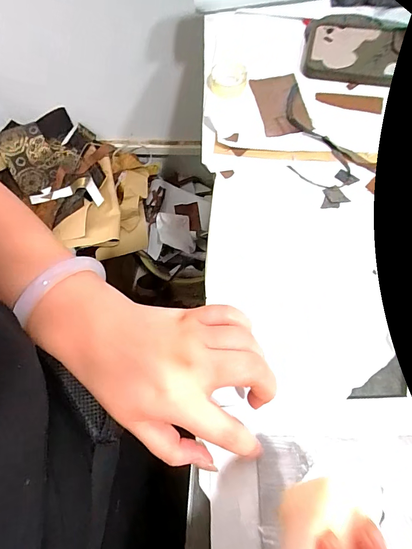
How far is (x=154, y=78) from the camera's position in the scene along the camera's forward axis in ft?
2.10

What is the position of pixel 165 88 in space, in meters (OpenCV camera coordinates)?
(-0.078, -0.357, 0.667)

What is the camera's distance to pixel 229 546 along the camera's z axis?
9.77 inches

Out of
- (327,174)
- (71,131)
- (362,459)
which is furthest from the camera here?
(71,131)

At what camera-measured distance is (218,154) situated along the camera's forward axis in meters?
0.37

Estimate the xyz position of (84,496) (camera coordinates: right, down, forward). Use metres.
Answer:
(-0.096, 0.176, 0.277)

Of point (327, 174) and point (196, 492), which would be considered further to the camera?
point (327, 174)

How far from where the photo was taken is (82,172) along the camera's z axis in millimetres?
794

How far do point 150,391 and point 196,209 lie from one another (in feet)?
1.99

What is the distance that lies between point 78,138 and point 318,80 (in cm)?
56.6

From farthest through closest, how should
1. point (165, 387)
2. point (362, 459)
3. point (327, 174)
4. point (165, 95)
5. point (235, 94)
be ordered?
point (165, 95)
point (235, 94)
point (327, 174)
point (362, 459)
point (165, 387)

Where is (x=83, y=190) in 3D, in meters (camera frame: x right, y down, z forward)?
(-0.260, -0.178, 0.738)

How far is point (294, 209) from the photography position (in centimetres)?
34.5

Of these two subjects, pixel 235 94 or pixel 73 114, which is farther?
pixel 73 114

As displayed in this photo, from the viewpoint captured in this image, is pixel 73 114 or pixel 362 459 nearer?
pixel 362 459

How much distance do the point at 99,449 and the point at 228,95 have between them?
0.40 metres

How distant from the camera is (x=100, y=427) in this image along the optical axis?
1.069ft

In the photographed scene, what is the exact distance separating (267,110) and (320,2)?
0.590ft

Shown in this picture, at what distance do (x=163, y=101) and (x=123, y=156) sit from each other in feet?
0.48

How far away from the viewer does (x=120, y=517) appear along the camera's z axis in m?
0.33

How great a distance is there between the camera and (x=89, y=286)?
26.7 centimetres

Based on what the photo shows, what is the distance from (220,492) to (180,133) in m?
0.72

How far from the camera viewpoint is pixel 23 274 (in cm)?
25.7
